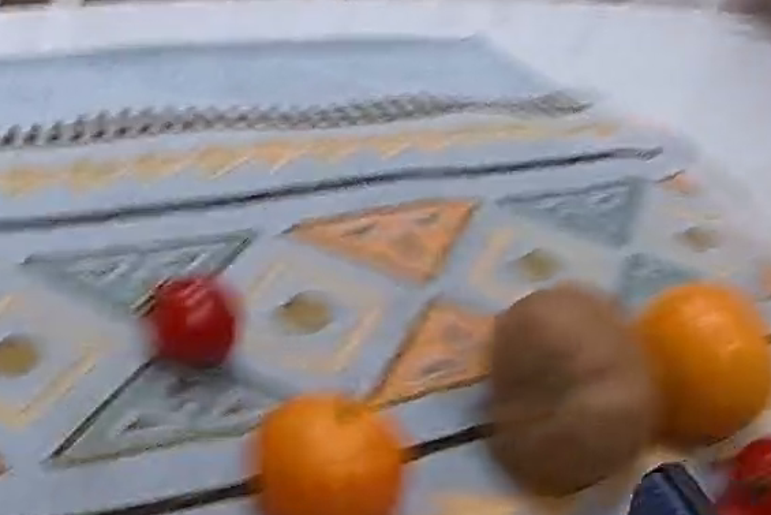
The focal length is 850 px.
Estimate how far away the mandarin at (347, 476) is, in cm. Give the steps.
True size ≈ 3.9 cm
Edge pixels: (251, 476), (404, 476)
Size in pixels = 404 - 251 = 153 px
Distance from the camera = focal length * true size / size in pixels = 850 * 3.9 / 153 = 21.7 cm
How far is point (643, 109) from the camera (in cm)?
51.5
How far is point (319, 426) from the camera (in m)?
0.21
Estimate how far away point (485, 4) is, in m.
0.64
